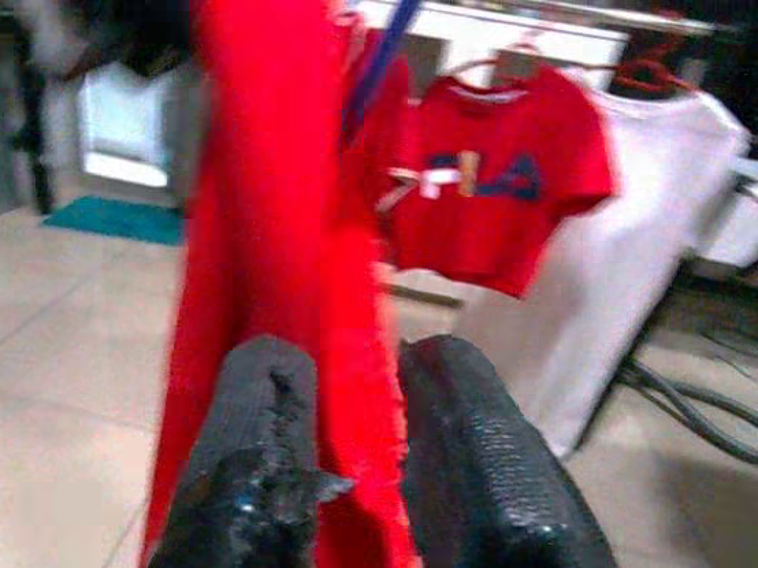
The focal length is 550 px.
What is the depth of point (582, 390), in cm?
100.3
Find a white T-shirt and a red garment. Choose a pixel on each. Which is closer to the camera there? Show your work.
White T-shirt: pixel (556, 345), depth ≈ 102.4 cm
Red garment: pixel (513, 160), depth ≈ 87.8 cm
Compare the depths: 87.8 < 102.4
Closer: red garment
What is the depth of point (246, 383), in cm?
7.8
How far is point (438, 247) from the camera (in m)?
0.990
